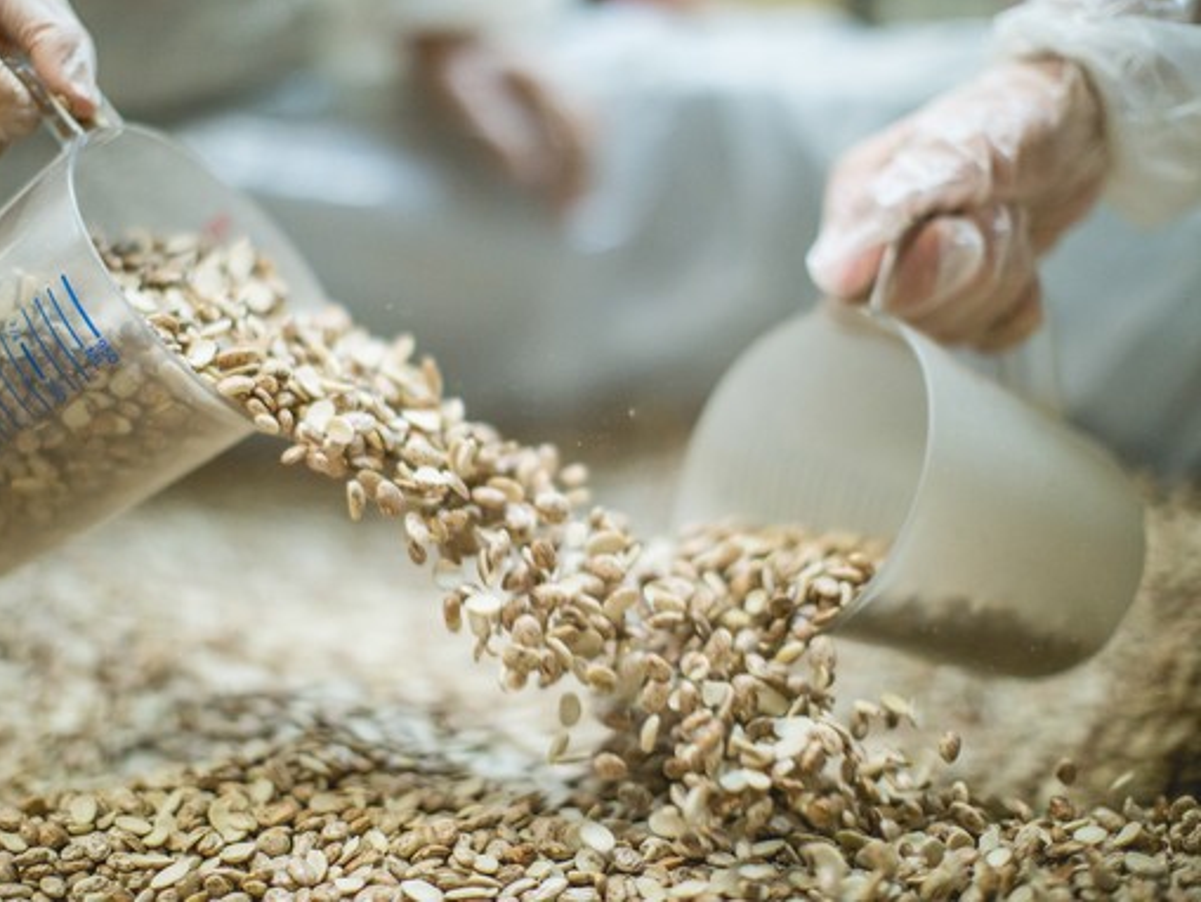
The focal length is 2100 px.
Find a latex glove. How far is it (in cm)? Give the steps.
Pixel: (966, 204)
Edge pixels: (850, 301), (1088, 88)
Apparent span = √((1088 - 850)² + (301 - 88)²) = 319 px
Physical span ≈ 10.7 cm
Depth = focal length · physical span / apparent span = 2100 · 10.7 / 319 = 70.4 cm
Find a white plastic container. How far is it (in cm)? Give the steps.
Pixel: (926, 489)
Edge pixels: (727, 376), (1124, 608)
Apparent span = √((1124 - 727)² + (608 - 376)²) = 460 px
Physical span ≈ 15.0 cm
Depth = focal length · physical span / apparent span = 2100 · 15.0 / 460 = 68.5 cm
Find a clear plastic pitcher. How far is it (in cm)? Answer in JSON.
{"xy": [31, 364], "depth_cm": 63.8}
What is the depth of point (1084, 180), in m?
0.74
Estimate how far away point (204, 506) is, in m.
0.96
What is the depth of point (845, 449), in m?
0.76
